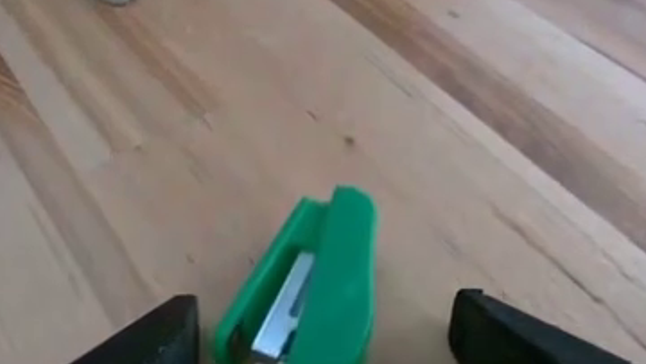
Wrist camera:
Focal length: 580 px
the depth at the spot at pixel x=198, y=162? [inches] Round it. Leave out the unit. 5
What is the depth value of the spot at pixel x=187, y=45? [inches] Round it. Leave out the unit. 5
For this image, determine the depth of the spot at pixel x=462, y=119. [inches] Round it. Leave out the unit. 5
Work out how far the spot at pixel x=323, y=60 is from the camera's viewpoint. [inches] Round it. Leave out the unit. 5
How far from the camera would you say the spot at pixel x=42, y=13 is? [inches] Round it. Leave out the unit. 5
